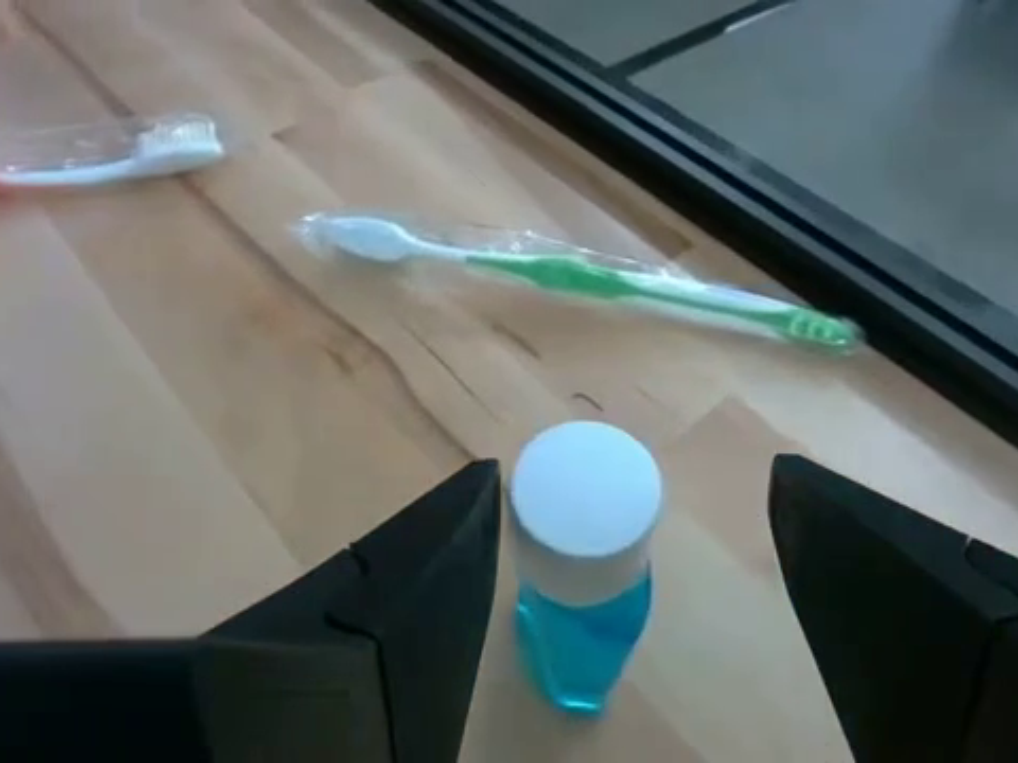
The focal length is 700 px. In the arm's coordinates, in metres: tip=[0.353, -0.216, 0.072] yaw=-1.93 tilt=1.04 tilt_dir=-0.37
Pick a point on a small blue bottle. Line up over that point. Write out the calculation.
Small blue bottle: at (584, 560)
Spot straight below the gripper: (650, 495)
Offset right in the image: about -0.010 m
Offset up in the image: about -0.013 m
Image right, in the arm's axes = (cos(yaw), sin(yaw)) = (cos(-1.93), sin(-1.93)) = (-0.352, -0.936)
Image up, in the arm's axes = (-sin(yaw), cos(yaw)) = (0.936, -0.352)
Move = offset right * image right + offset up * image up = -0.010 * (-0.352, -0.936) + (-0.013) * (0.936, -0.352) = (-0.009, 0.014) m
Target = tip + move = (0.353, -0.216) + (-0.009, 0.014) = (0.344, -0.202) m
Length of the move = sqrt((-0.009)^2 + 0.014^2) = 0.017 m
Already lined up (within 0.02 m)? 0.017 < 0.02, so yes
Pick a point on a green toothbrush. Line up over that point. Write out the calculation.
Green toothbrush: at (588, 272)
Spot straight below the gripper: (650, 495)
Offset right in the image: about -0.008 m
Offset up in the image: about 0.122 m
Image right, in the arm's axes = (cos(yaw), sin(yaw)) = (cos(-1.93), sin(-1.93)) = (-0.352, -0.936)
Image up, in the arm's axes = (-sin(yaw), cos(yaw)) = (0.936, -0.352)
Move = offset right * image right + offset up * image up = -0.008 * (-0.352, -0.936) + 0.122 * (0.936, -0.352) = (0.117, -0.035) m
Target = tip + move = (0.353, -0.216) + (0.117, -0.035) = (0.470, -0.251) m
Length of the move = sqrt(0.117^2 + (-0.035)^2) = 0.122 m
Already lined up (within 0.02 m)? 0.122 >= 0.02, so no
